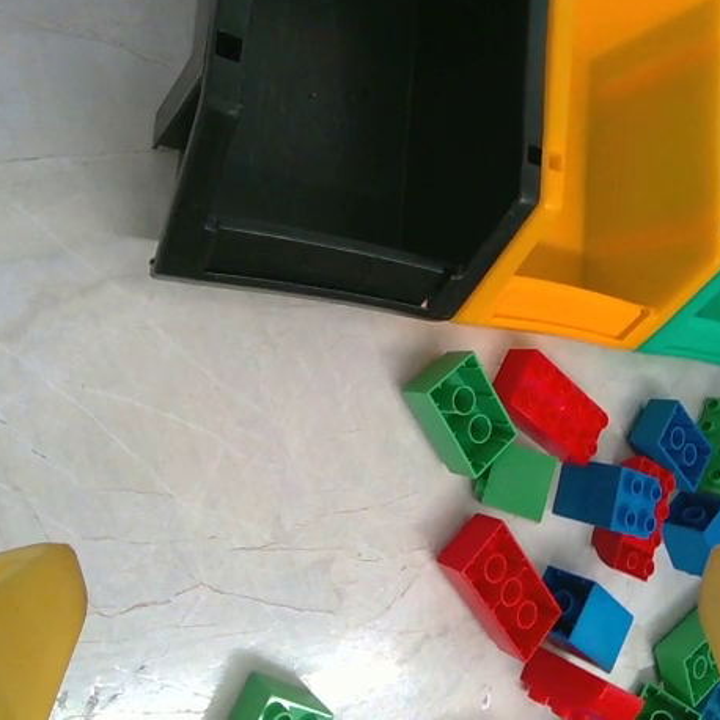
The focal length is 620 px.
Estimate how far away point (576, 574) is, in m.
0.314
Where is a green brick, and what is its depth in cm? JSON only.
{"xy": [453, 401], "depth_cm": 27.1}
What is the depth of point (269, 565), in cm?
24.7
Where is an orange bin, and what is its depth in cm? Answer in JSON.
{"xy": [621, 241], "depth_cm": 32.8}
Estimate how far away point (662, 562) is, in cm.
38.2
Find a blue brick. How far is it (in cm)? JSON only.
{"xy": [593, 626], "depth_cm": 30.0}
